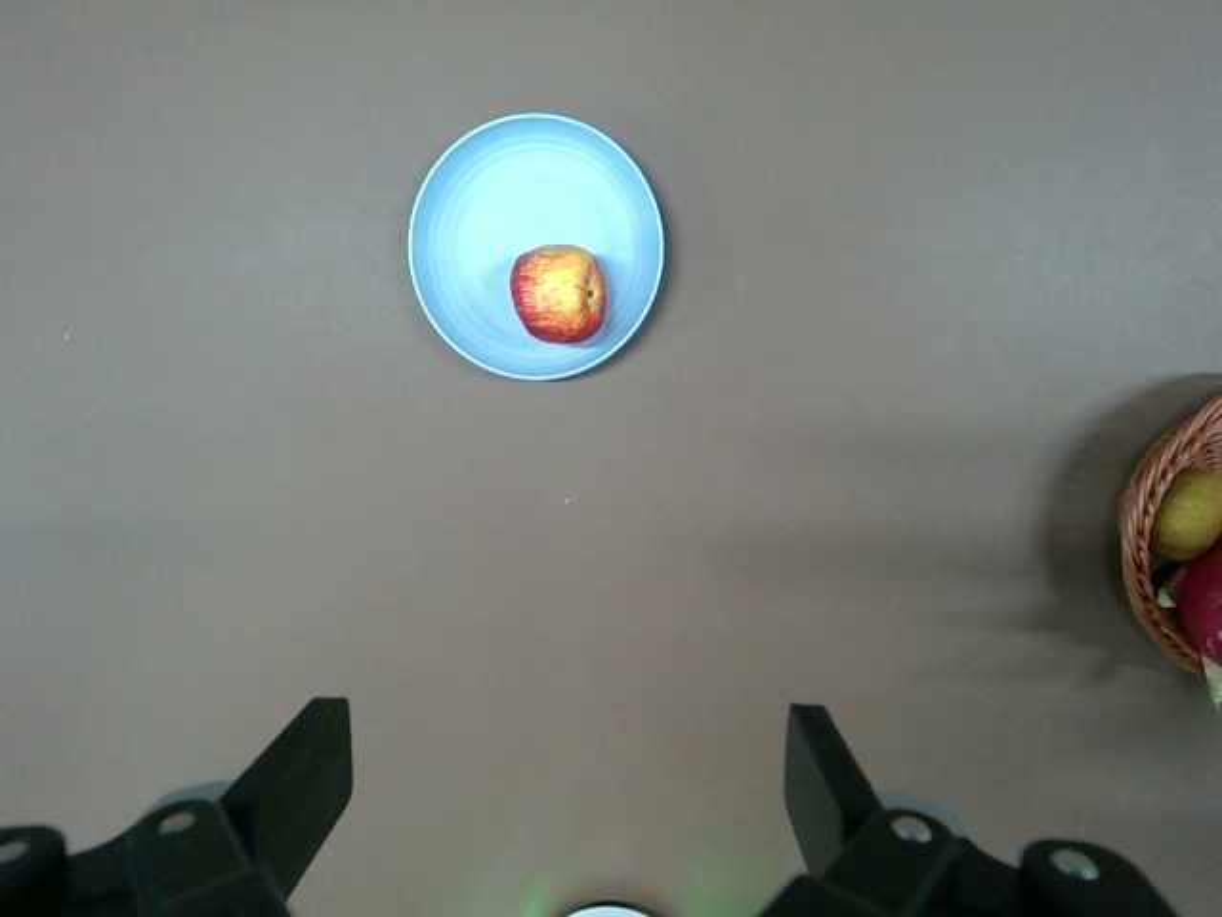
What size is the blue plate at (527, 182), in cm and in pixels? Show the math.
Real size ≈ 20.0 cm
Opposite edges: (477, 128), (594, 364)
Apparent size = √((594 - 477)² + (364 - 128)²) = 263 px
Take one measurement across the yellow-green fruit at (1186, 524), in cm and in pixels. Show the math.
Real size ≈ 6.6 cm
Opposite edges: (1186, 470), (1186, 560)
Apparent size = 560 - 470 = 90 px
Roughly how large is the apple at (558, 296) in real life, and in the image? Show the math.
Real size ≈ 6.9 cm
Opposite edges: (558, 245), (558, 342)
Apparent size = 342 - 245 = 97 px
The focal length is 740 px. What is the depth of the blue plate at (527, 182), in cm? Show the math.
Depth = focal length × real size / apparent size = 740 × 20.0 / 263 = 56.3 cm
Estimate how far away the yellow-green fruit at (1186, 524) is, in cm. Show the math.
Depth = focal length × real size / apparent size = 740 × 6.6 / 90 = 54.3 cm
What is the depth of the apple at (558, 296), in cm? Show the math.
Depth = focal length × real size / apparent size = 740 × 6.9 / 97 = 52.6 cm
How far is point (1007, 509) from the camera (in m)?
0.603
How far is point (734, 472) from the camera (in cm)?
61.3
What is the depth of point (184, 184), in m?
0.603
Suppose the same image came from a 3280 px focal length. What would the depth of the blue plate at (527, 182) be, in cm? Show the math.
Depth = focal length × real size / apparent size = 3280 × 20.0 / 263 = 249.4 cm
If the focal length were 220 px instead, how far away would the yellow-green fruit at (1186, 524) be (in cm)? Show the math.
Depth = focal length × real size / apparent size = 220 × 6.6 / 90 = 16.1 cm
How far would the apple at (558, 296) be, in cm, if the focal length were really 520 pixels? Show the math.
Depth = focal length × real size / apparent size = 520 × 6.9 / 97 = 37.0 cm
